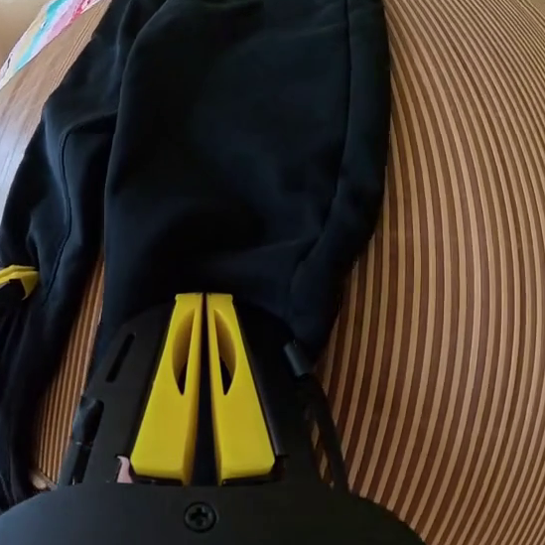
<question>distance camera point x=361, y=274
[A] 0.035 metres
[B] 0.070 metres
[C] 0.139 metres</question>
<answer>C</answer>
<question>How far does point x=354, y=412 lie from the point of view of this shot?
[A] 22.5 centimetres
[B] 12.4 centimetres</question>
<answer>B</answer>
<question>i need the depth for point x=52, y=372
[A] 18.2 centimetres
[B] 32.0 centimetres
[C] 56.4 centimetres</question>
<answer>A</answer>
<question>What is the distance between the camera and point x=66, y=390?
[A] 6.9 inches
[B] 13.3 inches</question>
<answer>A</answer>
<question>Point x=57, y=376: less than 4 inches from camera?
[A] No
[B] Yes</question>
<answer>A</answer>
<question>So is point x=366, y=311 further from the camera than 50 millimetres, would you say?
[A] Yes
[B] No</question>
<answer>A</answer>
